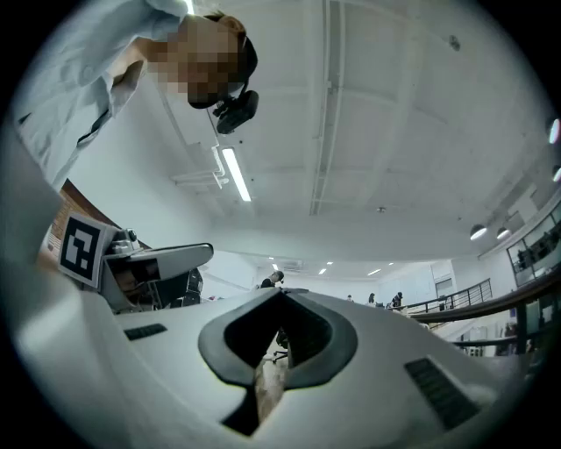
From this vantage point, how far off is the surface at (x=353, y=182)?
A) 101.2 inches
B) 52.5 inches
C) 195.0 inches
A
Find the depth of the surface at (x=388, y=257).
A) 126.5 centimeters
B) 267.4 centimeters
B
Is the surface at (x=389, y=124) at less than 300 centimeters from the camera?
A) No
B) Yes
B
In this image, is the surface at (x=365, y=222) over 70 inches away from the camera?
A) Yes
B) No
A
